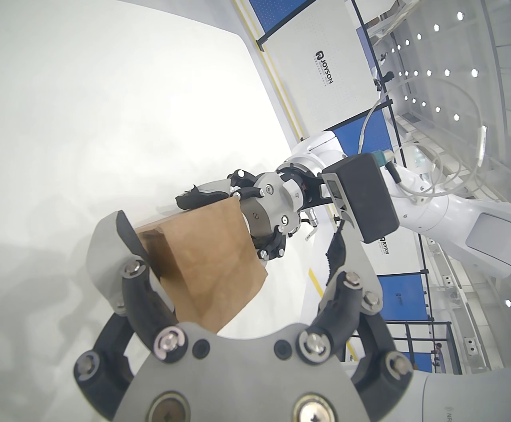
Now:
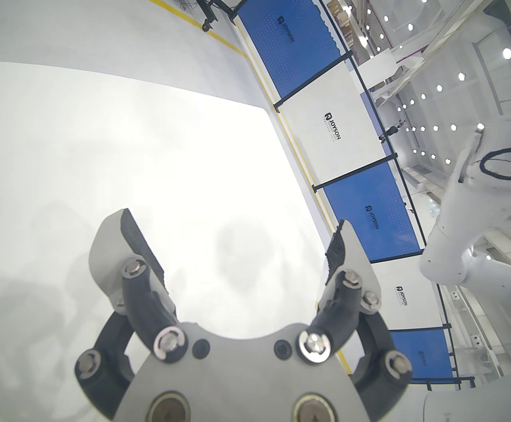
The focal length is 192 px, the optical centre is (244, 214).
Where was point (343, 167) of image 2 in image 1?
[333, 117]
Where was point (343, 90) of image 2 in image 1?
[336, 23]
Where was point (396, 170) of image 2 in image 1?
[390, 120]
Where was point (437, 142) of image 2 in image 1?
[429, 88]
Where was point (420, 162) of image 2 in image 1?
[410, 110]
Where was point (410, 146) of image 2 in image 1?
[402, 92]
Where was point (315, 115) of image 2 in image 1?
[304, 54]
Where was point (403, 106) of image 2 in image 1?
[397, 47]
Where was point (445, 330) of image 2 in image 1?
[422, 275]
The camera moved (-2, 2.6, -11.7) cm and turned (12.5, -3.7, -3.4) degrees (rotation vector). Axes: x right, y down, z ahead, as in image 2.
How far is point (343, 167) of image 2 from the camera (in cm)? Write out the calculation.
Match in image 1: (333, 117)
Lens distortion: small
Corrected for the turn = (333, 117) rotated by (-12.5, 3.7, 3.4) degrees = (345, 168)
Parallax in x = 345 − 343 = 2 px, too small to triangulate
Depth ≈ 281.6 cm
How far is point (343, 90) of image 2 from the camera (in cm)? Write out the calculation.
Match in image 1: (336, 23)
Lens distortion: too large to triangulate
Depth ≈ 245.4 cm
